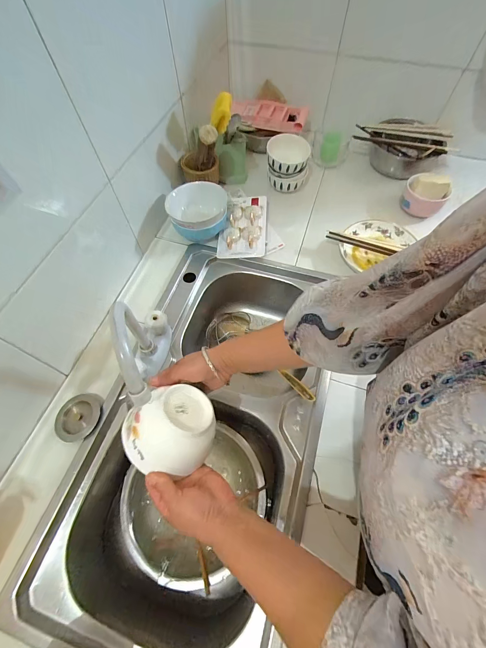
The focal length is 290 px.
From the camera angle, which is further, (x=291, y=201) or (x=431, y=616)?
(x=291, y=201)

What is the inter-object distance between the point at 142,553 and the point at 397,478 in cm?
52.9

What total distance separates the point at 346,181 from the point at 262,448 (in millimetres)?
778

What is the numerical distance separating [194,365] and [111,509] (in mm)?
422

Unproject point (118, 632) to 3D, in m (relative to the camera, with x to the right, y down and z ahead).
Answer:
(-0.182, 0.453, 0.420)

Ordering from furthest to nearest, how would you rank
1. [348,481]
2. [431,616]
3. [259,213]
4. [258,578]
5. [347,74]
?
[347,74] > [259,213] > [348,481] > [258,578] > [431,616]

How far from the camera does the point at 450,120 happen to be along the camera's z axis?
79.2 cm

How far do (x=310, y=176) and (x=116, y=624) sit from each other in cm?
107.2

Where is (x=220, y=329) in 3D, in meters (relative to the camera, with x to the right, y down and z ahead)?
(-0.057, 0.014, 0.721)

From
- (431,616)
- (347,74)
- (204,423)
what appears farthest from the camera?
(347,74)

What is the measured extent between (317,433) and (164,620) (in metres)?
0.40

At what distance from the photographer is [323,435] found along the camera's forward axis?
0.52 metres

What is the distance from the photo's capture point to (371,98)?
3.551 feet

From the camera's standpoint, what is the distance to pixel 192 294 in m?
0.67

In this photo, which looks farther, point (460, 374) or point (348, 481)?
point (348, 481)

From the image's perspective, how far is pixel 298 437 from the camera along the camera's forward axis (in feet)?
1.70

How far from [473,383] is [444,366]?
4.0cm

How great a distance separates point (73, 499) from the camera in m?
0.49

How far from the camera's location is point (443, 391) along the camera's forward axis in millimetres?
205

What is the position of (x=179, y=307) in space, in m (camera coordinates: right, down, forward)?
(-0.145, -0.037, 0.655)

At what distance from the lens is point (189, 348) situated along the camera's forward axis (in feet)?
2.52

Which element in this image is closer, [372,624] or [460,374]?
[460,374]

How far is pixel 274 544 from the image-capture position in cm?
31.3
